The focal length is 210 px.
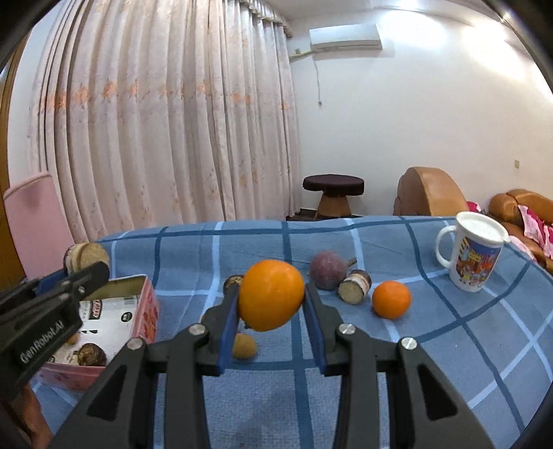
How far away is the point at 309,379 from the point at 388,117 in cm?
247.8

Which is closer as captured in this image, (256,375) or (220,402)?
(220,402)

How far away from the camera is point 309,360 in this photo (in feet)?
0.566

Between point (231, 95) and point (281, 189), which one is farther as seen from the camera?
point (281, 189)

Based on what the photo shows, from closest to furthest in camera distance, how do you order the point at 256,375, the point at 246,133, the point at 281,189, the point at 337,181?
the point at 256,375 → the point at 246,133 → the point at 337,181 → the point at 281,189

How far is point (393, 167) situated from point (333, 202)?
2.895ft

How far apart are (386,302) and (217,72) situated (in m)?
1.607

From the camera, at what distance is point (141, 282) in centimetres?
24.1

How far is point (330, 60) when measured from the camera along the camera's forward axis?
1728 millimetres

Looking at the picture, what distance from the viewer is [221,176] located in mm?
1435

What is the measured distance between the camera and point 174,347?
2.53 inches

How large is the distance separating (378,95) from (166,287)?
2524 mm

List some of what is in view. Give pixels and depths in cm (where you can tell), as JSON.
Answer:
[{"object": "mug", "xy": [470, 254]}, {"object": "passion fruit", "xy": [327, 275], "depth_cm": 24.3}, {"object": "orange", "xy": [271, 295], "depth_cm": 9.9}]

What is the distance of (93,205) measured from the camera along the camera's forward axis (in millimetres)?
713

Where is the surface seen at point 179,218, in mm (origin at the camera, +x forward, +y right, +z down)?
(1195, -542, -108)

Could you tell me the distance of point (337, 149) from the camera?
7.246 feet

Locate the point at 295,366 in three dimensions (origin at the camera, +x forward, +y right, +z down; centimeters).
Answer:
(16.7, 2.3, 11.9)

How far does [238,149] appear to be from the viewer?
154.4cm
